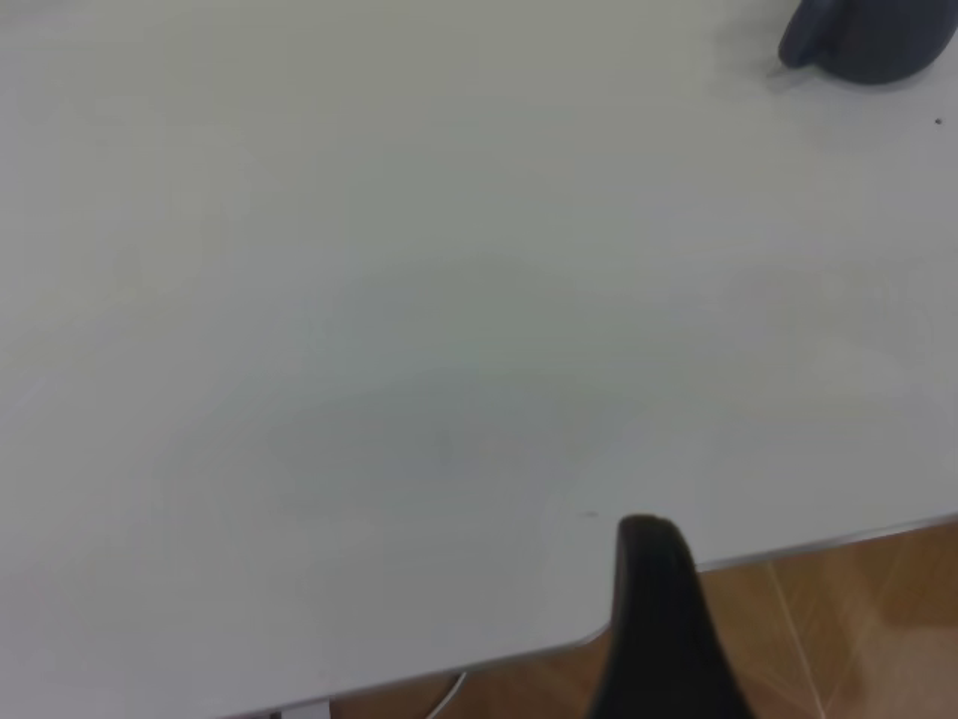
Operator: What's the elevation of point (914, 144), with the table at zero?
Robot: 0.0 in
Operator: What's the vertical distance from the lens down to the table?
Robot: 18.8 in
